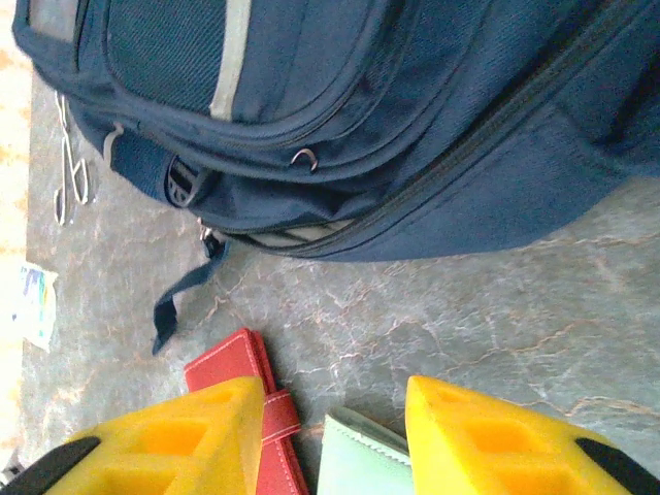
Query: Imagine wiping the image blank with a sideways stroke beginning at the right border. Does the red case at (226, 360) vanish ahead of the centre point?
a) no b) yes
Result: a
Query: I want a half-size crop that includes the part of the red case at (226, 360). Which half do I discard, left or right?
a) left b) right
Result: b
